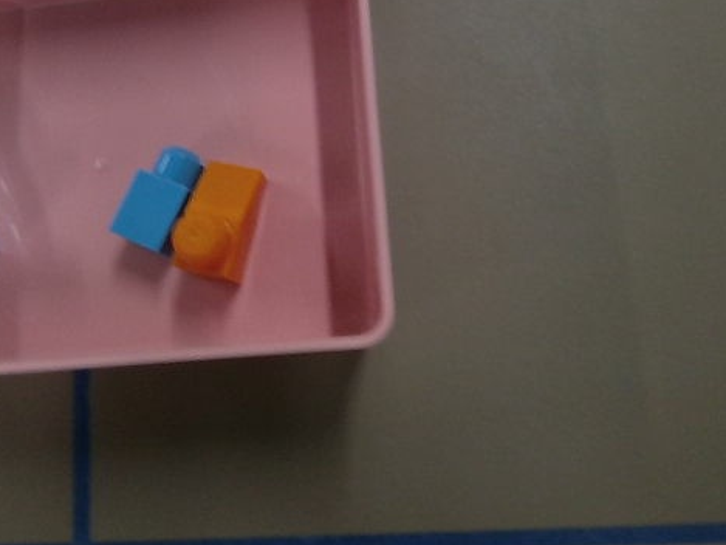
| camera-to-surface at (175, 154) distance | 38.0 cm |
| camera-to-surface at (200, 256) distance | 34.4 cm |
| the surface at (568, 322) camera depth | 39.0 cm |
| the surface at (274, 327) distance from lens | 39.5 cm |
